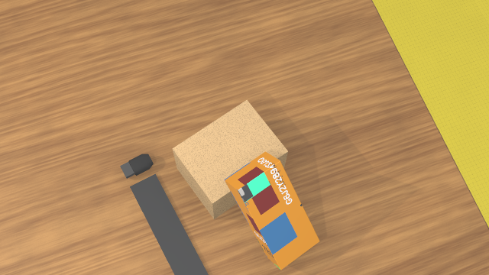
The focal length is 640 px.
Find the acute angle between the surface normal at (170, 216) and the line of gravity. 0°
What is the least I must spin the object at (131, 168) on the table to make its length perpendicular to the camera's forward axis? 30°
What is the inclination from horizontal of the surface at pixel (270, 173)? 43°
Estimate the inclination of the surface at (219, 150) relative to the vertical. 90°
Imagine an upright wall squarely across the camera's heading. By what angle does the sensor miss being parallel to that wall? 68°
